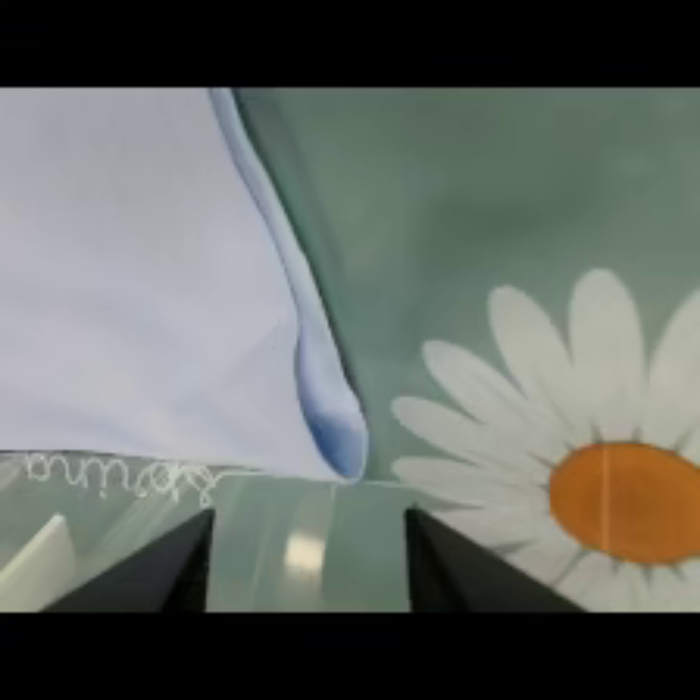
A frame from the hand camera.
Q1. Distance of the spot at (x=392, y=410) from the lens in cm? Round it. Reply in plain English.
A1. About 21 cm.

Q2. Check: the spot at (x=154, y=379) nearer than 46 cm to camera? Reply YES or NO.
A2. YES.

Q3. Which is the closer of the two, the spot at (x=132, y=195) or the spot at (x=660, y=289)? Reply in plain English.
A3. Going with the spot at (x=660, y=289).

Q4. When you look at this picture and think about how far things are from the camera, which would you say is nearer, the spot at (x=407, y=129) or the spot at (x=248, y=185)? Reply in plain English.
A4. The spot at (x=407, y=129) sits closer.

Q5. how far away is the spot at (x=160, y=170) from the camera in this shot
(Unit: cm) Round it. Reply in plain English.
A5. Around 19 cm.

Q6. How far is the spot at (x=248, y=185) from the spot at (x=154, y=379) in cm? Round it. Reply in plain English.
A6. It's about 9 cm.

